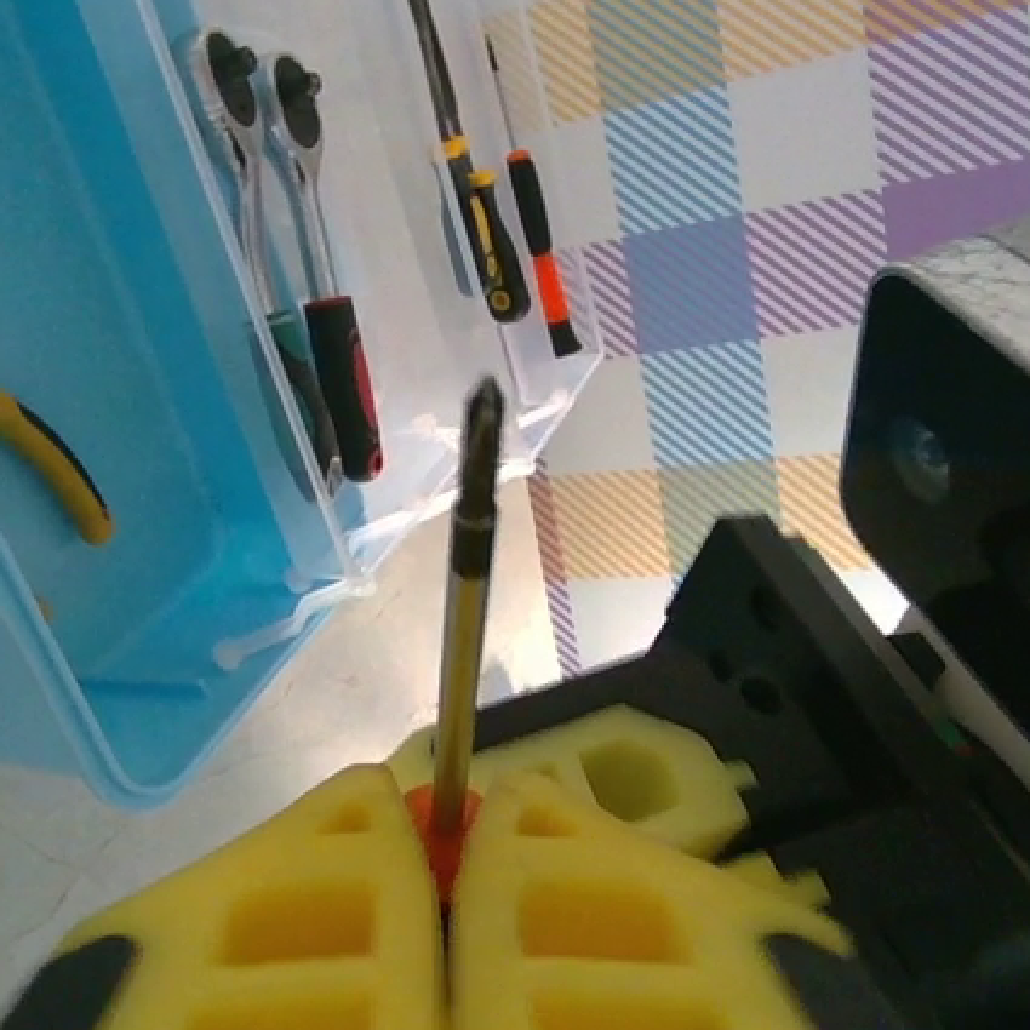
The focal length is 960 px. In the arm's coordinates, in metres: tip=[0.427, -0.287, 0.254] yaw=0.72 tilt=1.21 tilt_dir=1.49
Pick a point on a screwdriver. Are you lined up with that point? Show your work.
Screwdriver: at (502, 277)
Spot straight below the gripper: left of the picture
Gap right in the picture ~ 0.234 m
Gap up in the picture ~ 0.182 m
Picture right, in the arm's axes = (cos(yaw), sin(yaw)) = (cos(0.72), sin(0.72)) = (0.752, 0.659)
Picture up, in the arm's axes = (-sin(yaw), cos(yaw)) = (-0.659, 0.752)
Move = gap right * picture right + gap up * picture up = 0.234 * (0.752, 0.659) + 0.182 * (-0.659, 0.752) = (0.056, 0.291) m
Target = tip + move = (0.427, -0.287) + (0.056, 0.291) = (0.483, 0.004) m
Distance to move = sqrt(0.056**2 + 0.291**2) = 0.296 m
Lined up (within 0.02 m)? 0.296 >= 0.02, so no
